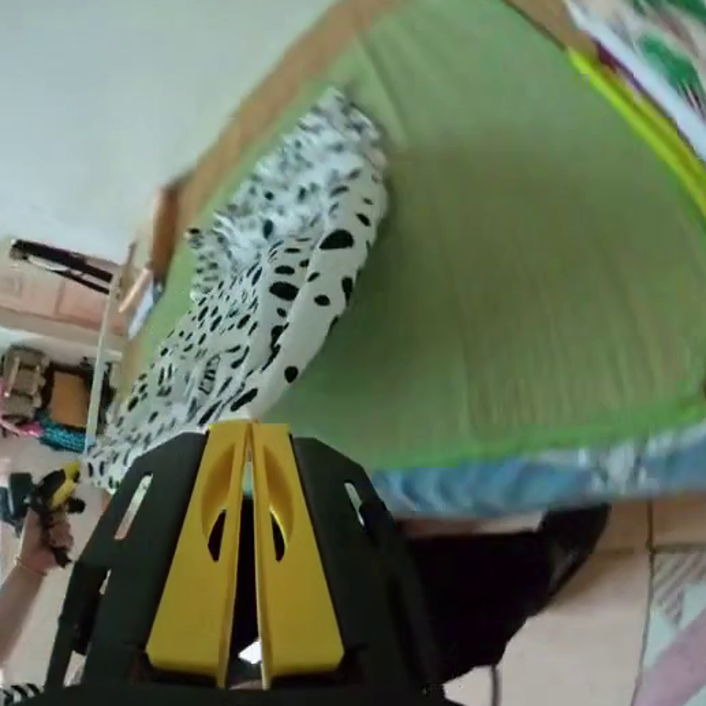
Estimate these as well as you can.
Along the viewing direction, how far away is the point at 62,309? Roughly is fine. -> 189 cm
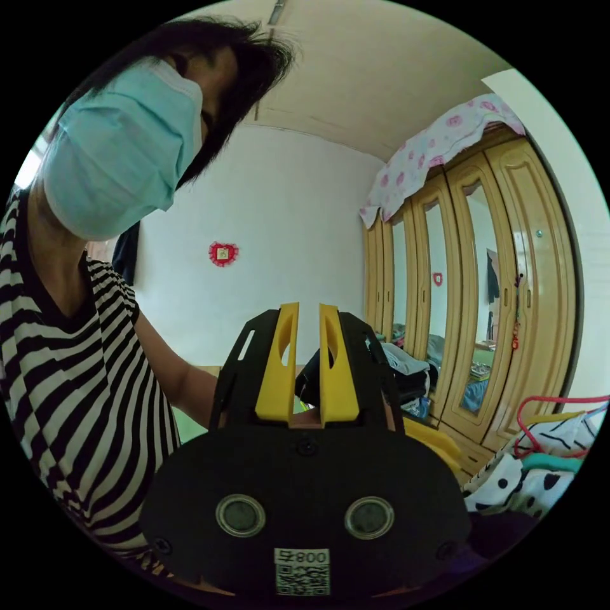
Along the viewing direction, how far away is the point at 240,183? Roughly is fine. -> 226 cm
